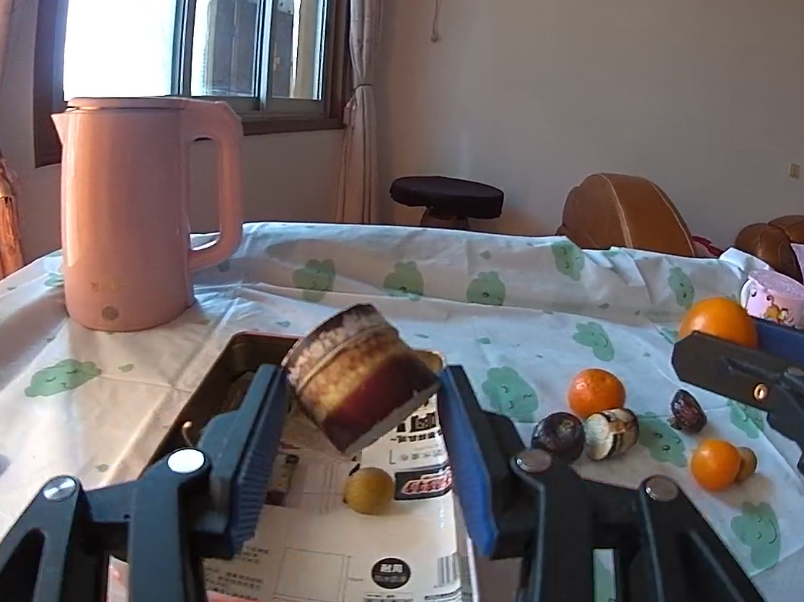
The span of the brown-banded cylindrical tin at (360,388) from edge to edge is 3 cm.
